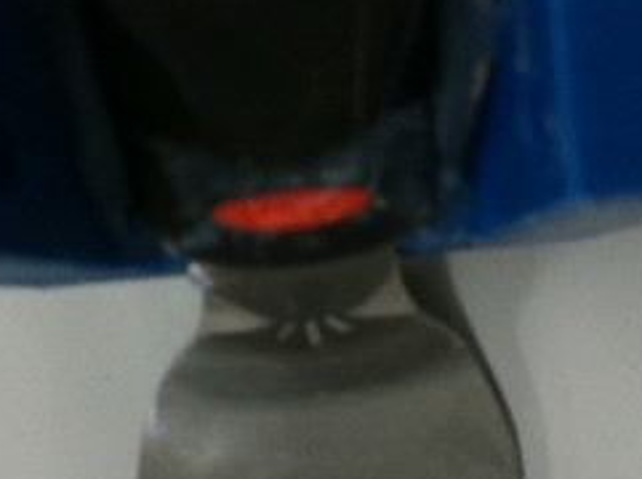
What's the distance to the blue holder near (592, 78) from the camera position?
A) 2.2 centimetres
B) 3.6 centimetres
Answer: B)
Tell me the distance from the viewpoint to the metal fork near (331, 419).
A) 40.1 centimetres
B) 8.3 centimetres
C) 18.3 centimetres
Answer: B)
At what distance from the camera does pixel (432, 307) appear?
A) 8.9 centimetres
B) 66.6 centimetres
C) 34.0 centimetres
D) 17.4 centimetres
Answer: A)
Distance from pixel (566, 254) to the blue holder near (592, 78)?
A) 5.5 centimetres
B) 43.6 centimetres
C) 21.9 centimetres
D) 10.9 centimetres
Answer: A)
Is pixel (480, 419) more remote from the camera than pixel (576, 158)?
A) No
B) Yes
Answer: B)
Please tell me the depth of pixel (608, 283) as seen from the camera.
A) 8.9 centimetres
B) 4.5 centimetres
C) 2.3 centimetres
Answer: A)
